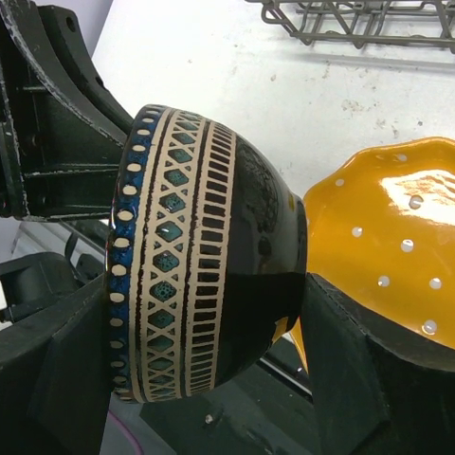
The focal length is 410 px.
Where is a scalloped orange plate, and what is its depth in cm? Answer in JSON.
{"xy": [447, 242], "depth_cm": 27.7}
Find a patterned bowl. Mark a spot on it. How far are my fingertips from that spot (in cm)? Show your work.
Where the fingertips would meet: at (211, 277), depth ~ 14.9 cm
Patterned bowl: at (207, 245), depth ~ 11.2 cm
Forward = object depth - fingertip depth = 11.2 - 14.9 = -3.7 cm
Right of the fingertips ~ 0.0 cm
Down from the fingertips ~ -1.3 cm
Straight-line distance = sqrt(forward**2 + right**2 + down**2) = sqrt((-3.7)**2 + 0.0**2 + (-1.3)**2) = 3.9 cm
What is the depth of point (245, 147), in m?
0.135
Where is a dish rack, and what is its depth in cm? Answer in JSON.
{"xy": [316, 21], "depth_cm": 41.9}
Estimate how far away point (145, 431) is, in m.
0.464
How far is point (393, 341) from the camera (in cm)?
8.2
